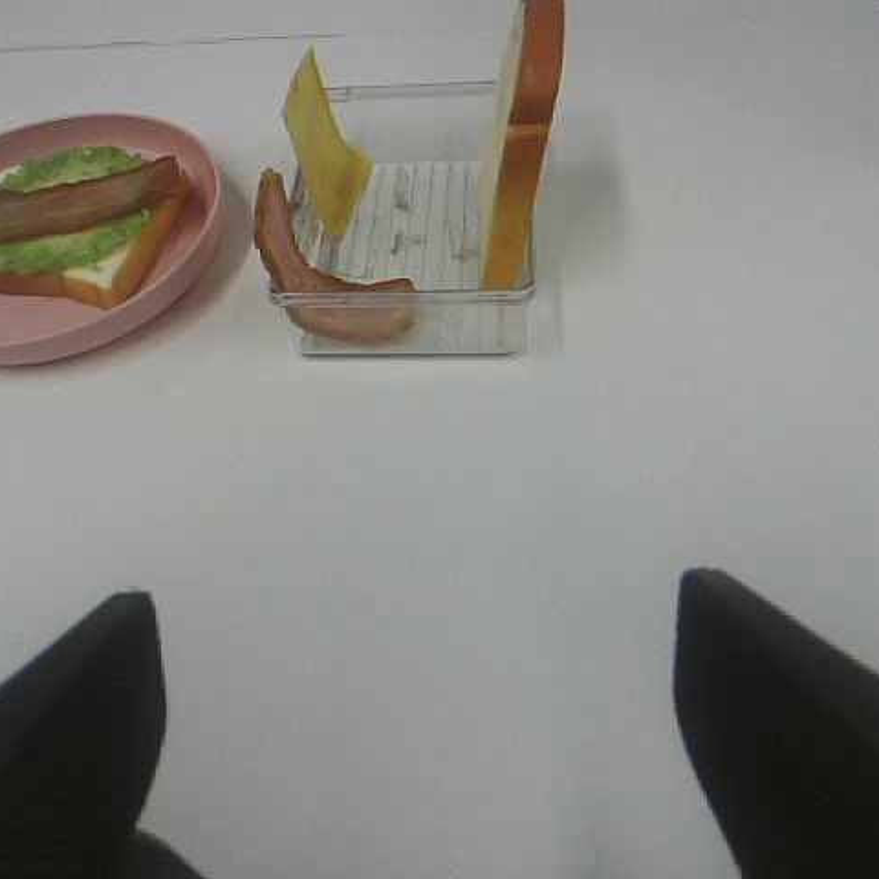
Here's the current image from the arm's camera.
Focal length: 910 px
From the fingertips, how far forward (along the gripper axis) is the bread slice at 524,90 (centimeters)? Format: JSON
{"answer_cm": 33.8}
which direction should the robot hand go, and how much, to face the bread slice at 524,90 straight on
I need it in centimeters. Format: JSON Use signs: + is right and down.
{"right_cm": 6.2, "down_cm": -5.8}
